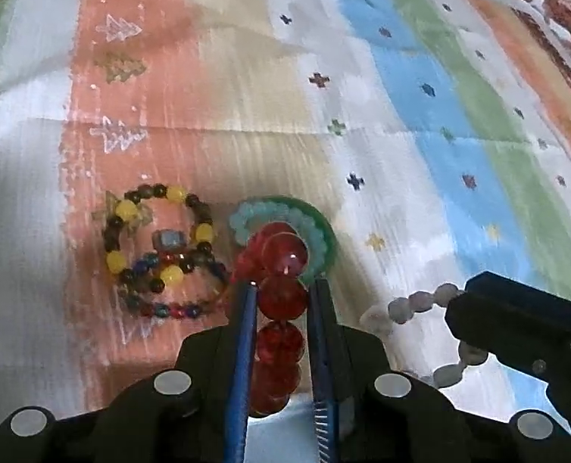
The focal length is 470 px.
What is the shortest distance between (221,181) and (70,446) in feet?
0.92

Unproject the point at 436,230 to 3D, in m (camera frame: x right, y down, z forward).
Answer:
(0.131, 0.001, 0.390)

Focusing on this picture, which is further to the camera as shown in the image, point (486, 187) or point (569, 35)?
point (569, 35)

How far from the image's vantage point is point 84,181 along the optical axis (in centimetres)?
29.5

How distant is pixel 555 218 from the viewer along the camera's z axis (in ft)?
1.57

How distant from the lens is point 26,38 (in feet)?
1.08

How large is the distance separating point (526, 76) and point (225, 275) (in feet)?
2.06

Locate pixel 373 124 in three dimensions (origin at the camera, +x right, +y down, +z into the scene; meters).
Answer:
(0.084, -0.100, 0.426)

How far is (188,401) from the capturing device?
0.08 metres

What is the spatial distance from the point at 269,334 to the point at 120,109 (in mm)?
269

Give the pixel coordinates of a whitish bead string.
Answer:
(414, 306)

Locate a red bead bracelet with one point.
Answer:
[282, 327]

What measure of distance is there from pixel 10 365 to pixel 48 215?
101 mm

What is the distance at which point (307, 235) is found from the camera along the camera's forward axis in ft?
1.12

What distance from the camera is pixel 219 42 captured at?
1.350ft

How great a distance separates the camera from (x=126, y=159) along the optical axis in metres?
0.32

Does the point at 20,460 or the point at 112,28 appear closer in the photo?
the point at 20,460

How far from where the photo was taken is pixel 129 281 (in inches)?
10.80

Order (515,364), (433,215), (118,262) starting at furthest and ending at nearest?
(433,215)
(118,262)
(515,364)
